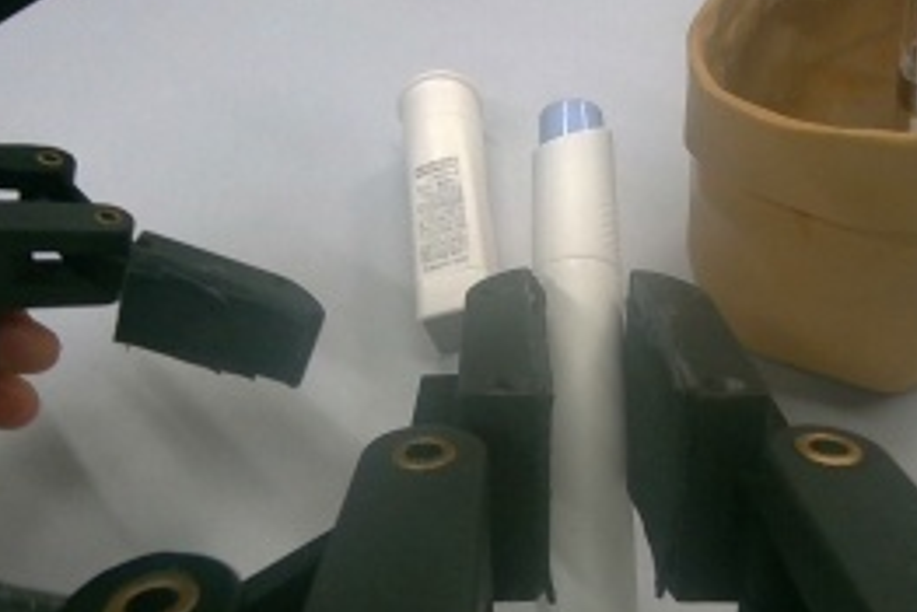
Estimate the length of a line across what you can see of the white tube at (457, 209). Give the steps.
Real span ≈ 2.1 cm
Endpoints: (412, 214), (489, 207)
Span in the image = sqrt((489 - 412)^2 + (214 - 207)^2) = 77 px
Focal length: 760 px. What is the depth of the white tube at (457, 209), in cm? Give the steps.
Depth = focal length * real span / span in the image = 760 * 2.1 / 77 = 20.7 cm
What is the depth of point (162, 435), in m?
0.206
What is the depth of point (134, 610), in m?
0.057
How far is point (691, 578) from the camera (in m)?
0.079
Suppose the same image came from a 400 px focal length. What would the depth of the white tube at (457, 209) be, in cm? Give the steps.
Depth = focal length * real span / span in the image = 400 * 2.1 / 77 = 10.9 cm
